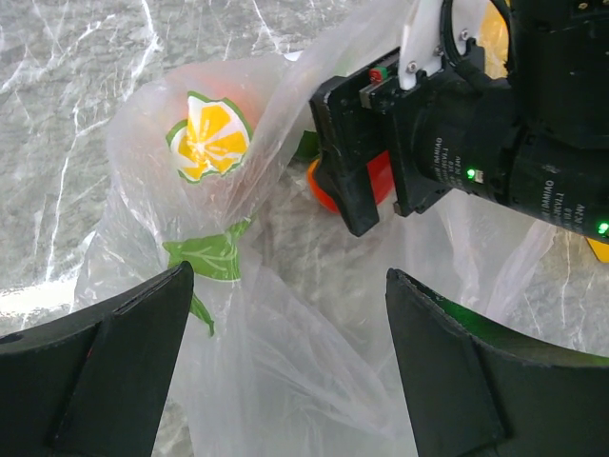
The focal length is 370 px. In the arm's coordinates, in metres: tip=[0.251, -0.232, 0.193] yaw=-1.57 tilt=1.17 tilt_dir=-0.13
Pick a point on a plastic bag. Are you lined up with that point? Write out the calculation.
Plastic bag: at (290, 373)
Spot straight below the gripper: (237, 305)
Gap right in the image ≈ 0.048 m
Gap up in the image ≈ -0.055 m
Image right, in the arm's axes = (cos(yaw), sin(yaw)) = (cos(-1.57), sin(-1.57)) = (0.001, -1.000)
Image up, in the arm's axes = (-sin(yaw), cos(yaw)) = (1.000, 0.001)
Move = gap right × image right + gap up × image up = 0.048 × (0.001, -1.000) + (-0.055) × (1.000, 0.001) = (-0.055, -0.048) m
Target = tip + move = (0.251, -0.232) + (-0.055, -0.048) = (0.196, -0.280) m
Distance to move = √((-0.055)² + (-0.048)²) = 0.073 m
Lined up (within 0.02 m)? 0.073 ≥ 0.02, so no
